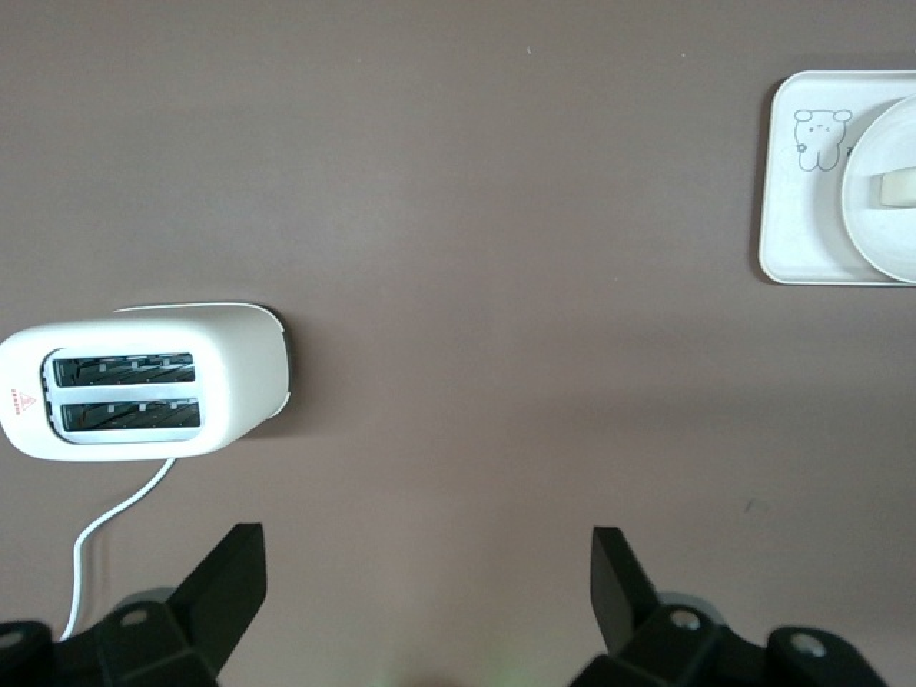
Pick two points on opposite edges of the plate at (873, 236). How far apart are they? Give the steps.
Physical span ≈ 15.9 cm
Opposite edges: (878, 118), (878, 269)
Apparent span = 269 - 118 = 151 px
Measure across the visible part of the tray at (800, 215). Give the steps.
Physical span ≈ 22.3 cm
Opposite edges: (835, 283), (838, 70)
Apparent span = sqrt((838 - 835)^2 + (283 - 70)^2) = 213 px
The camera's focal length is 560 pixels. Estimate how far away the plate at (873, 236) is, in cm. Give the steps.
Distance from the camera = focal length * physical span / apparent span = 560 * 15.9 / 151 = 59.0 cm
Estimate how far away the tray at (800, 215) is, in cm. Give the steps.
Distance from the camera = focal length * physical span / apparent span = 560 * 22.3 / 213 = 58.6 cm
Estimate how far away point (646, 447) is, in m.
0.648
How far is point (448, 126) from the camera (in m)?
0.599
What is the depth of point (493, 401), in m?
0.644
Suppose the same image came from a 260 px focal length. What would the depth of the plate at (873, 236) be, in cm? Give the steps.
Distance from the camera = focal length * physical span / apparent span = 260 * 15.9 / 151 = 27.4 cm
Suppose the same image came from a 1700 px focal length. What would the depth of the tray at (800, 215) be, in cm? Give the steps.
Distance from the camera = focal length * physical span / apparent span = 1700 * 22.3 / 213 = 178.0 cm
